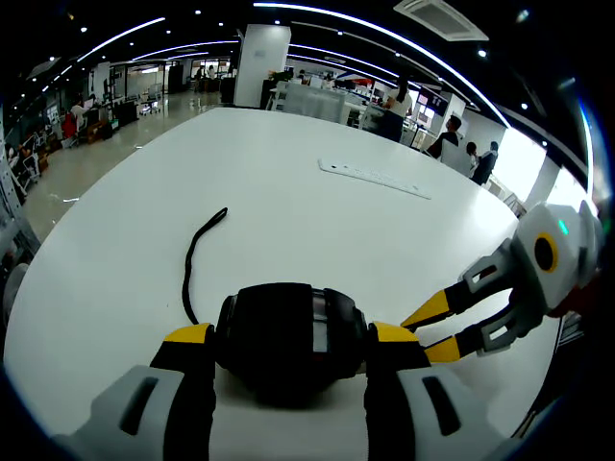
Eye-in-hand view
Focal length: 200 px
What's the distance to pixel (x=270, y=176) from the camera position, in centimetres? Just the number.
32.8
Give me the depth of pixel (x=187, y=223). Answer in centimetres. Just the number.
21.4
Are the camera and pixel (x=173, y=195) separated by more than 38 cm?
No
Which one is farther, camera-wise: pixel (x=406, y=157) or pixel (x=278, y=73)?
pixel (x=278, y=73)
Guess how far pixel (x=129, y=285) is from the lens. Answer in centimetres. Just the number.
13.9
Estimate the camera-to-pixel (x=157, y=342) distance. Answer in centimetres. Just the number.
11.4
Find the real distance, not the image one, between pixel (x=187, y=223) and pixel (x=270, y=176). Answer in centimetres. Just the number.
16.3
